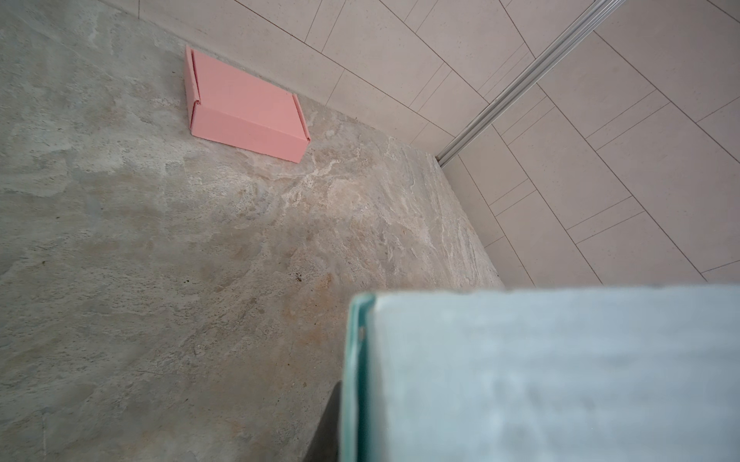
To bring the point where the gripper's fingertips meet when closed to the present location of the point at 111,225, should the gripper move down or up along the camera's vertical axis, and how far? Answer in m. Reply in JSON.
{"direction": "up", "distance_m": 0.068}

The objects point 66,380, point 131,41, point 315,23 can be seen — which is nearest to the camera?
point 66,380

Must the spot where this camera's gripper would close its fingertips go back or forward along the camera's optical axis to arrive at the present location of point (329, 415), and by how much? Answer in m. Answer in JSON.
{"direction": "back", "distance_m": 0.020}

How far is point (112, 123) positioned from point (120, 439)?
0.279m

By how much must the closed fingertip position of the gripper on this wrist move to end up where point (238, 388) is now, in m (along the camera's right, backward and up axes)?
(-0.103, -0.131, -0.065)

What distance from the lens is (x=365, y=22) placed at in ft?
1.616

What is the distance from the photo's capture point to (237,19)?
0.428m

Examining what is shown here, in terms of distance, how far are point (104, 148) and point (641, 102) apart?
936 mm

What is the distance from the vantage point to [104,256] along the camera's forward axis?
21.4 centimetres

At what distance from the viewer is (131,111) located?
290 mm

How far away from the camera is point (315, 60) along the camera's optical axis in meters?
0.519

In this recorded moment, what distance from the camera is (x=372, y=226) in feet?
1.500

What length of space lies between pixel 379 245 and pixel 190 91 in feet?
1.063

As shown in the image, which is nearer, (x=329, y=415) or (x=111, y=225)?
(x=329, y=415)

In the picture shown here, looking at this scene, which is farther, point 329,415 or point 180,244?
point 180,244

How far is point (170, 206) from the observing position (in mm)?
265

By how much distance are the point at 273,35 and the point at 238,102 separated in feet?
0.702

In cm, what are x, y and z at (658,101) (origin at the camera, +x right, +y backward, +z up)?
(63.0, -54.2, 28.2)

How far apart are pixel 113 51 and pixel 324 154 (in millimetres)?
292

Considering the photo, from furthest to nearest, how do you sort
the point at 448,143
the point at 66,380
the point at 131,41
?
the point at 448,143
the point at 131,41
the point at 66,380

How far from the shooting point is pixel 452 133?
0.826 m

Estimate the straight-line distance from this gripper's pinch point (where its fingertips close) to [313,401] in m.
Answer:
0.192

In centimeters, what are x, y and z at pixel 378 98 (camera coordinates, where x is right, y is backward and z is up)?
(5.0, -63.8, 33.9)

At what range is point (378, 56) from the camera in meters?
0.552

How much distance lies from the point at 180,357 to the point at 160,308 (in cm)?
4.3

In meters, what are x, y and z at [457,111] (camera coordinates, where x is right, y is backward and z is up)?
(0.293, -0.758, 0.368)

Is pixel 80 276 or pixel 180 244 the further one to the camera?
pixel 180 244
